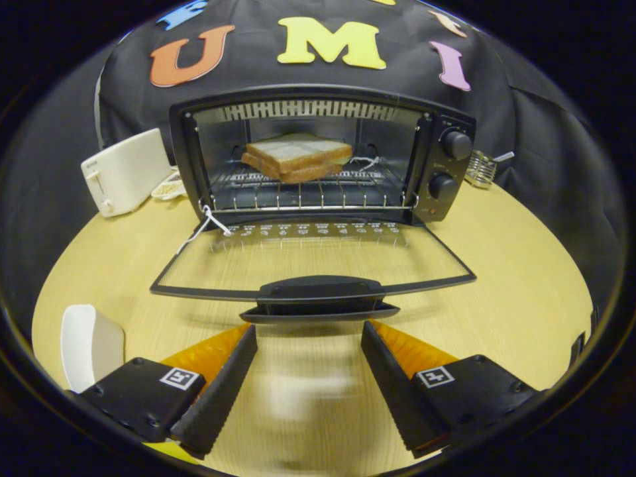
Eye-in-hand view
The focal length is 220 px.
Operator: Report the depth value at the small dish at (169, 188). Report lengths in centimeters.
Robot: Close to 34.8 centimeters.
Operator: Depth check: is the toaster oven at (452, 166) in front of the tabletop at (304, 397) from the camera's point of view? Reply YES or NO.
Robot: NO
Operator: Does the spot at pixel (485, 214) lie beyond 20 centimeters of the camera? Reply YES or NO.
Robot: YES
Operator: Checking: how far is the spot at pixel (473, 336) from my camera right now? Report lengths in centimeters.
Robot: Roughly 14.4 centimeters.
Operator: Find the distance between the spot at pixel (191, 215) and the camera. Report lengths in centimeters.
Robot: Roughly 29.1 centimeters.
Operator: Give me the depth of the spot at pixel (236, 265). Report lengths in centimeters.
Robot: Estimated at 21.2 centimeters.
